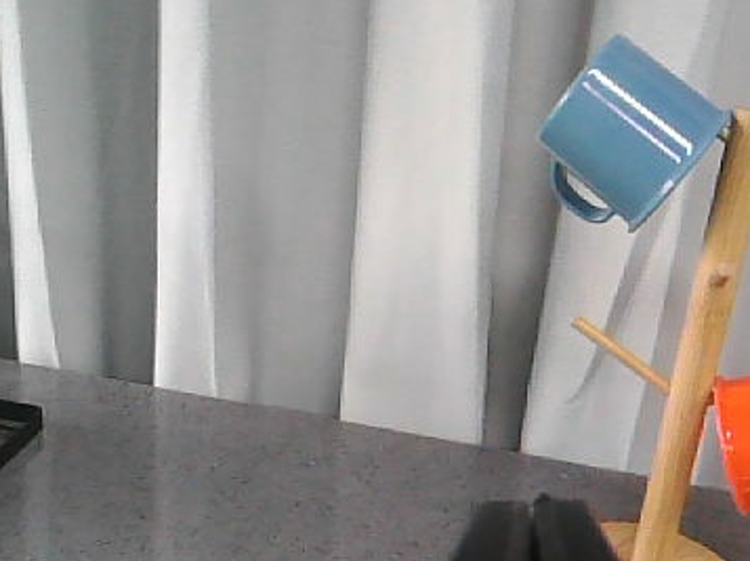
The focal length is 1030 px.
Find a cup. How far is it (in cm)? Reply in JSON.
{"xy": [629, 129], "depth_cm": 47.1}
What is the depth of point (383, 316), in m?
0.717
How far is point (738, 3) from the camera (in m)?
0.596
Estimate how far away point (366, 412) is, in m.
0.747
